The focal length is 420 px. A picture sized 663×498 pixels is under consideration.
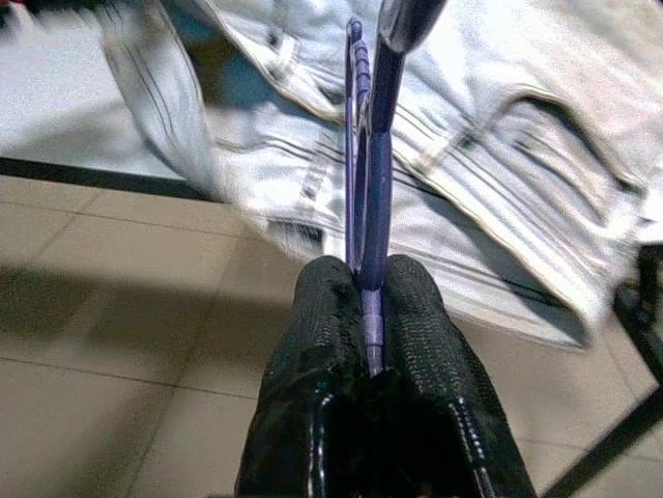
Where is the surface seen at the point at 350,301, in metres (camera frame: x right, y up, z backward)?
(0.003, -0.010, -0.075)

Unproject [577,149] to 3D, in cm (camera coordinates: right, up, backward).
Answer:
(16.1, 6.5, -27.4)

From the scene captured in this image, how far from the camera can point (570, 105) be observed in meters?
0.271

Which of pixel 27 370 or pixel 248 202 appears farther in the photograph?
pixel 27 370

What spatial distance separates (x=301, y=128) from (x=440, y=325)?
243mm

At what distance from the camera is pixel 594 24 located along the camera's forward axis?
30.6 centimetres

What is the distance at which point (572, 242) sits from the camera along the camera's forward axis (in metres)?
0.268

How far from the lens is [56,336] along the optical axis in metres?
0.936

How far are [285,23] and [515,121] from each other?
16.5 cm

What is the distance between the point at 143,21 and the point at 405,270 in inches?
11.09

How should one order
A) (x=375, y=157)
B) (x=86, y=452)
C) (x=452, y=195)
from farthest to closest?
(x=86, y=452) → (x=452, y=195) → (x=375, y=157)

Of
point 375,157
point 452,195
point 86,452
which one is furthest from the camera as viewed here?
point 86,452

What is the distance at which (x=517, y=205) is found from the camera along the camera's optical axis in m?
0.270

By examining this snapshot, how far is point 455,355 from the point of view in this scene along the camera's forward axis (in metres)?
0.062

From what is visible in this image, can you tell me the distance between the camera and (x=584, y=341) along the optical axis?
0.270 metres

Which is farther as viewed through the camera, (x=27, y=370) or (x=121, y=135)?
(x=27, y=370)

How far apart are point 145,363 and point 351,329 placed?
97.3cm

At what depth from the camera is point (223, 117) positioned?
0.961ft

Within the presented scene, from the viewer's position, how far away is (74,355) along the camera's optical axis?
91.1 centimetres

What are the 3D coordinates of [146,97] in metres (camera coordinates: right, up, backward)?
(-0.127, 0.103, -0.284)

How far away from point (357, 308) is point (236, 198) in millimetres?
222

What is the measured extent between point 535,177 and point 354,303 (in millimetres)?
236

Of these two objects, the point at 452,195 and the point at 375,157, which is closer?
the point at 375,157
